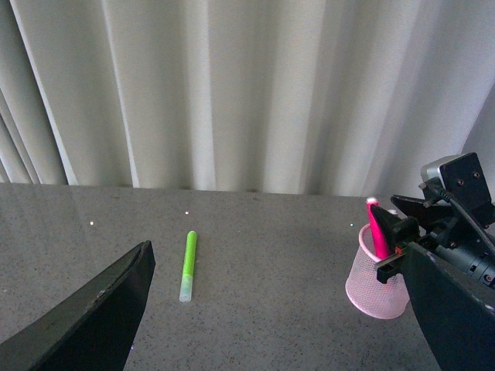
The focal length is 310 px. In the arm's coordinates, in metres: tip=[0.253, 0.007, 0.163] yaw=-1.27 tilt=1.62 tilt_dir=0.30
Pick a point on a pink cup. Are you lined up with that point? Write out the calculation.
Pink cup: at (376, 288)
Spot straight below the gripper: below the image
Error right in the image: about 0.159 m
Error up in the image: about 0.201 m
Image right, in the arm's axes = (cos(yaw), sin(yaw)) = (cos(-1.27), sin(-1.27)) = (0.296, -0.955)
Image up, in the arm's axes = (-sin(yaw), cos(yaw)) = (0.955, 0.296)
Move = error right * image right + error up * image up = 0.159 * (0.296, -0.955) + 0.201 * (0.955, 0.296) = (0.239, -0.092) m
Target = tip + move = (0.253, 0.007) + (0.239, -0.092) = (0.492, -0.085) m
Distance to move = sqrt(0.239^2 + (-0.092)^2) = 0.256 m
Lined up (within 0.02 m)? 0.256 >= 0.02, so no
